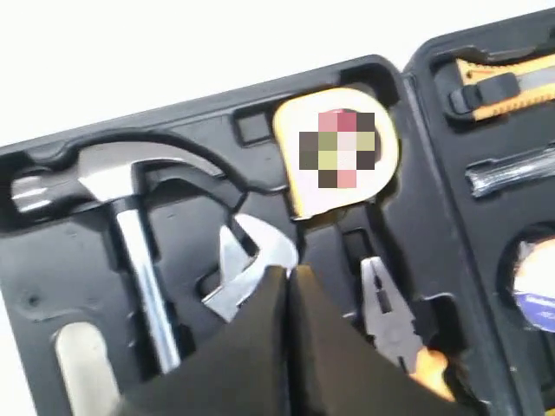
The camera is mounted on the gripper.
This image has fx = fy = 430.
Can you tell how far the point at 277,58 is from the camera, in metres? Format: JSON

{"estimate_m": 0.24}

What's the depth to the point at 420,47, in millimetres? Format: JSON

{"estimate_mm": 231}

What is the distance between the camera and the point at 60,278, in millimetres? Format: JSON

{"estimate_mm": 202}

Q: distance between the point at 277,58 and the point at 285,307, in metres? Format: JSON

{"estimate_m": 0.17}

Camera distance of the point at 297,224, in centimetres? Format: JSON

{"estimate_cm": 22}

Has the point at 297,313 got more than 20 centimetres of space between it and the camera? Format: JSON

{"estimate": false}

